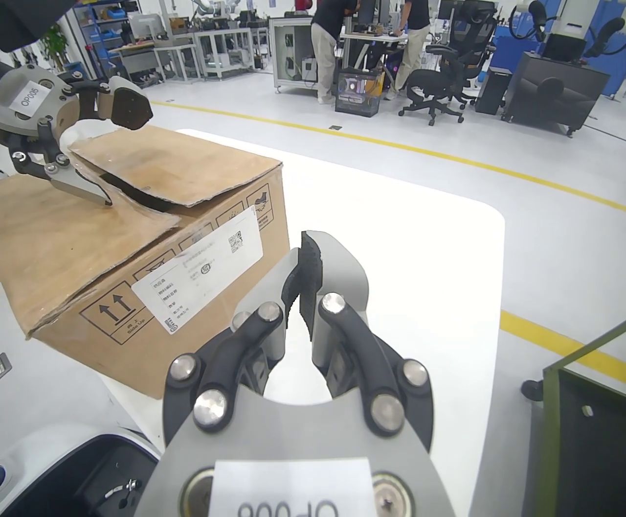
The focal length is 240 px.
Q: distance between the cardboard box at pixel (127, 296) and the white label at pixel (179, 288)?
42 mm.
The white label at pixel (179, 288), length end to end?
127 mm.
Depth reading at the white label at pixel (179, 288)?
207 mm.
